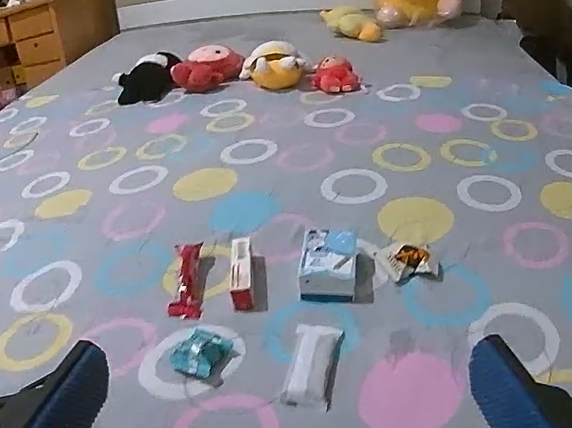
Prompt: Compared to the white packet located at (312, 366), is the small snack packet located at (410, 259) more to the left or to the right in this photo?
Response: right

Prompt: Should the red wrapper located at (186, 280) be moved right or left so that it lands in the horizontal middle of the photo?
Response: right

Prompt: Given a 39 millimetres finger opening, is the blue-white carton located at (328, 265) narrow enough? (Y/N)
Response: N

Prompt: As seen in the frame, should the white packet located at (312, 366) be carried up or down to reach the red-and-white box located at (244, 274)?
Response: up

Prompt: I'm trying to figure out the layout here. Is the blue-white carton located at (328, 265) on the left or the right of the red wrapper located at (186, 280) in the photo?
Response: right

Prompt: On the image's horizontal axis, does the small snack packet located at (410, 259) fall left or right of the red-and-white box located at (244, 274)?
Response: right

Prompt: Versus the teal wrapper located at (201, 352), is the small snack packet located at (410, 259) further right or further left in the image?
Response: right

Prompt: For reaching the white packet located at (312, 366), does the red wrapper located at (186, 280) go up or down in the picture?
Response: down

